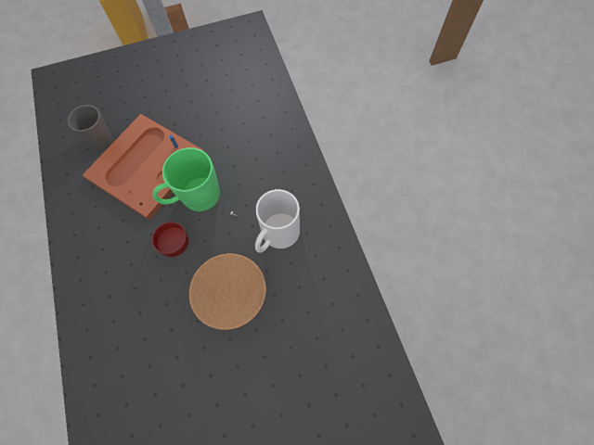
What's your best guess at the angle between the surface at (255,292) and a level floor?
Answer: Approximately 42 degrees
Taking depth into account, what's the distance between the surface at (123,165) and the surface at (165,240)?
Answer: Approximately 8 inches
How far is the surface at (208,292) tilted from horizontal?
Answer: Approximately 39 degrees
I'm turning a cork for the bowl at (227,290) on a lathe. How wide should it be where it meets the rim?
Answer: Approximately 5 inches
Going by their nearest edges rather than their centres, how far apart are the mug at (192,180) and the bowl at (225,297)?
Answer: Approximately 5 inches
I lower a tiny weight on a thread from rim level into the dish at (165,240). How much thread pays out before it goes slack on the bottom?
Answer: Approximately 1 inch
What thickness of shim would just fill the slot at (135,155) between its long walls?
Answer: Approximately 2 inches
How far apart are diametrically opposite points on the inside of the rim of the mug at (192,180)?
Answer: Approximately 4 inches
